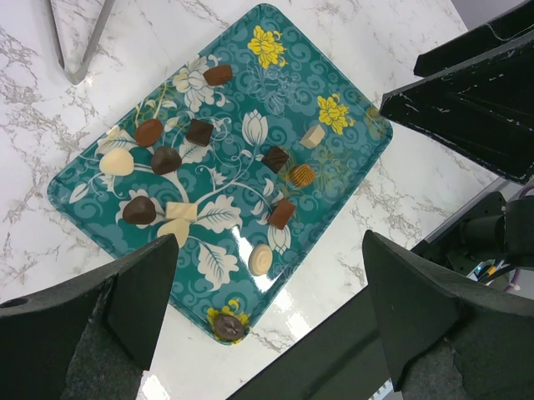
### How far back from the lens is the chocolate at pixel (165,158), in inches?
14.2 in

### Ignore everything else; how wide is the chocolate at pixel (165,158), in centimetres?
3.1 cm

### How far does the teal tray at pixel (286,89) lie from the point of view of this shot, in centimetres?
44.5 cm

